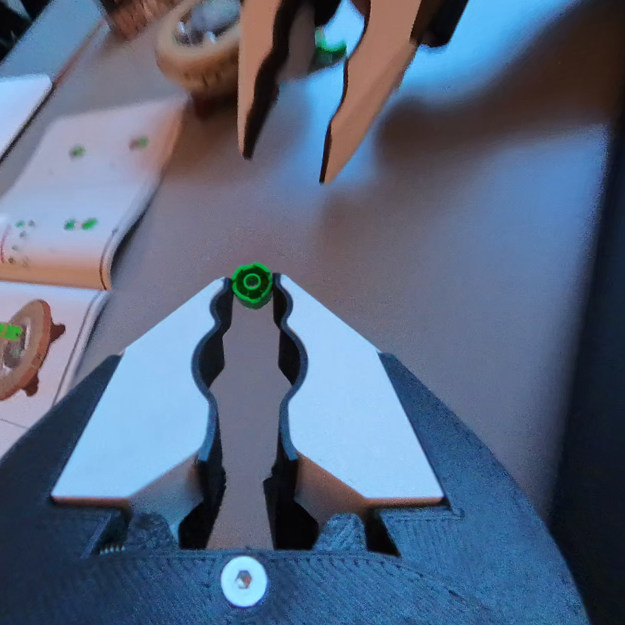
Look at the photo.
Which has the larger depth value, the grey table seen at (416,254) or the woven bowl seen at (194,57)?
the woven bowl
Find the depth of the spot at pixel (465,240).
about 205 millimetres
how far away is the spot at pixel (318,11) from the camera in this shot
about 202 millimetres
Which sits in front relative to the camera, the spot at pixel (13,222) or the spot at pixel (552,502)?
the spot at pixel (552,502)
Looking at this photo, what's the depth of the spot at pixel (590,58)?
about 235 millimetres
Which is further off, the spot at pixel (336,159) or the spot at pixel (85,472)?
the spot at pixel (336,159)
